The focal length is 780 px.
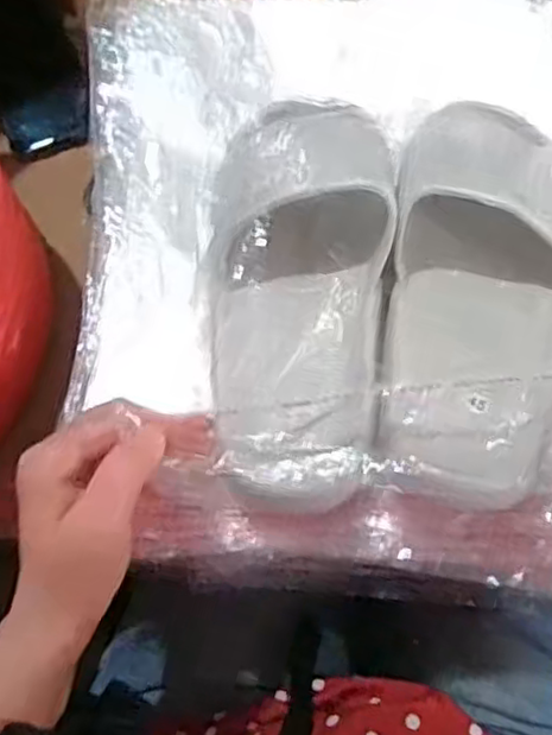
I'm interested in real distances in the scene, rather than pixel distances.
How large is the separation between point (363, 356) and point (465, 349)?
0.201ft

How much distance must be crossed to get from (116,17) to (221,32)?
0.240 feet

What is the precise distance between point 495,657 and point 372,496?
0.606 ft

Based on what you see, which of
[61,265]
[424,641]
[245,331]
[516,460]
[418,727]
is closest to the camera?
[516,460]

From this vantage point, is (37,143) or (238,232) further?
(37,143)

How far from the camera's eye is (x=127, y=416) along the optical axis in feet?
1.27

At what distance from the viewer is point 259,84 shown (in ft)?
1.84

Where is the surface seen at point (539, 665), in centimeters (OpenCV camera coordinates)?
(18.1, 20.4, 51.5)

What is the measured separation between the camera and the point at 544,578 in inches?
16.88

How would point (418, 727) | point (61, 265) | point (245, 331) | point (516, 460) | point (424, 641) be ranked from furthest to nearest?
point (61, 265)
point (424, 641)
point (418, 727)
point (245, 331)
point (516, 460)

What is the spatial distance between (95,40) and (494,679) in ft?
1.71

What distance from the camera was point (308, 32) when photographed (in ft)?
1.88

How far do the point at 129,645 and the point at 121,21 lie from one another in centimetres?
44.2

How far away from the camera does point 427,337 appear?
44.3 centimetres

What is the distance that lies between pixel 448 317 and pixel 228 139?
209mm

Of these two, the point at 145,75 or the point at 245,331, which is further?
the point at 145,75

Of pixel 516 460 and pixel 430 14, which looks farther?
pixel 430 14

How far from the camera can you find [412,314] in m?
0.45

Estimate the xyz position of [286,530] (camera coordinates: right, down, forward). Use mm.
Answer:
(6, 92, 435)

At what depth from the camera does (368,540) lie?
1.412 ft

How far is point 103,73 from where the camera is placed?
551mm

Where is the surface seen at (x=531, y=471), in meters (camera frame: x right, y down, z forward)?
(0.130, 0.053, 0.387)

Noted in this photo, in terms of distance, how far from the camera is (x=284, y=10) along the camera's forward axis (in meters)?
0.58
